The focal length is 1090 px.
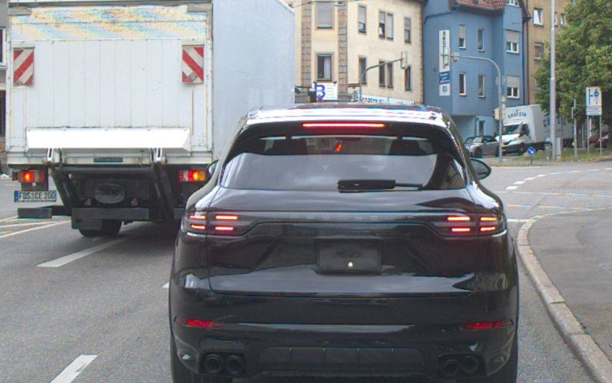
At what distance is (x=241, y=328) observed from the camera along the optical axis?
5.67 meters

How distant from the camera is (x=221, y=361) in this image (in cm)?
564

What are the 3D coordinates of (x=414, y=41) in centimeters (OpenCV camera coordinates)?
(781, -1024, 7756)

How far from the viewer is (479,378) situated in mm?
5679

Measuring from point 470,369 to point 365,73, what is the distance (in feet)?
217

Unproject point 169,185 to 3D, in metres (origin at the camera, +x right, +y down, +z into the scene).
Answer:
(-1.61, -0.07, 12.90)

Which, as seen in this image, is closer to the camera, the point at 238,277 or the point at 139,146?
the point at 238,277

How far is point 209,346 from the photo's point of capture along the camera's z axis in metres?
5.61

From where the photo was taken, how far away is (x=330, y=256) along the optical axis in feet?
18.2

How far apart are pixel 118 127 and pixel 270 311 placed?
24.6 ft

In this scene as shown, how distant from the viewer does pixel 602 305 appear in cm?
870

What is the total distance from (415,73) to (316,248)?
72.8 metres

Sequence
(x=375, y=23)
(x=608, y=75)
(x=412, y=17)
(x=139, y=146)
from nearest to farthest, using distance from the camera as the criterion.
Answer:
(x=139, y=146) < (x=608, y=75) < (x=375, y=23) < (x=412, y=17)

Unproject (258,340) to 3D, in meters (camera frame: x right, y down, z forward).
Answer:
(-0.24, 0.72, 5.58)

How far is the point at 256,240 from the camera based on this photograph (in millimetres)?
5645

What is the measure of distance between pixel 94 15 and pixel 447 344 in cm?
836

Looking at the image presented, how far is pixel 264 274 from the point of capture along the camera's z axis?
18.7ft

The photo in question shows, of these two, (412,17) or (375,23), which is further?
(412,17)

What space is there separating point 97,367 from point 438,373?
2505 mm

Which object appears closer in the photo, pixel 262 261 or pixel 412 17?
pixel 262 261

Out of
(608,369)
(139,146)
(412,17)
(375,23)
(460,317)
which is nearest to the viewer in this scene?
(460,317)

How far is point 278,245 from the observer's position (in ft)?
18.7

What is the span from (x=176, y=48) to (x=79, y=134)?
4.94 ft
